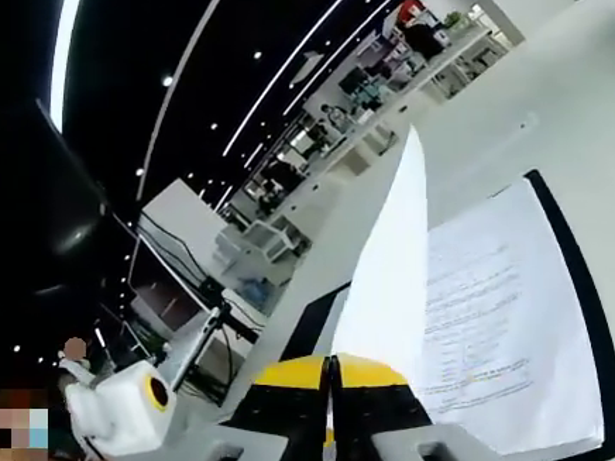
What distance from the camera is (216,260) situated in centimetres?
438.6

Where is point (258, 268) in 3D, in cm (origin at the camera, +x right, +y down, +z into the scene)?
(-63.4, 49.4, 382.1)

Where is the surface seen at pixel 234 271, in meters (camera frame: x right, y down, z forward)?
(-1.048, 0.588, 4.178)

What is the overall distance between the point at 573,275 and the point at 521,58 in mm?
751

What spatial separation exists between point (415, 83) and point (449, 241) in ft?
8.16

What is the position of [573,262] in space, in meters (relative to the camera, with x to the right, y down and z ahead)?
(0.209, 0.027, 0.164)

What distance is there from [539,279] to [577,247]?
0.05m

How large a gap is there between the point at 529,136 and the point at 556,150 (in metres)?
0.08

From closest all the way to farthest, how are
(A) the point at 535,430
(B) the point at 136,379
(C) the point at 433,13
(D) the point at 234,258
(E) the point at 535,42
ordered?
1. (A) the point at 535,430
2. (B) the point at 136,379
3. (E) the point at 535,42
4. (D) the point at 234,258
5. (C) the point at 433,13

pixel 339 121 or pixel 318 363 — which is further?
pixel 339 121

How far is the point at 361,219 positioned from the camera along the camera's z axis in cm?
73.8

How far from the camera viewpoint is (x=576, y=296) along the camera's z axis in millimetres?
139

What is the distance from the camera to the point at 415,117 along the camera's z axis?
2.13 metres

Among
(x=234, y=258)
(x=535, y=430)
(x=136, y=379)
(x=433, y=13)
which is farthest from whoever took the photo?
(x=433, y=13)

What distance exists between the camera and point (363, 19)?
5.17 m

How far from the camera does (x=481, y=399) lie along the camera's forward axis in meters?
0.15

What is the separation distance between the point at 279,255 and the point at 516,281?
3347mm

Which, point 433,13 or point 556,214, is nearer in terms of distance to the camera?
point 556,214

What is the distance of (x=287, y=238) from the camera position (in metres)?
3.32

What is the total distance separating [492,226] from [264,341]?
1.800 ft

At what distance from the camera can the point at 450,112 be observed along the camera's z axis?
0.77 metres

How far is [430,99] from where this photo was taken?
2121mm

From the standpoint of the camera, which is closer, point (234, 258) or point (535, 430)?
point (535, 430)
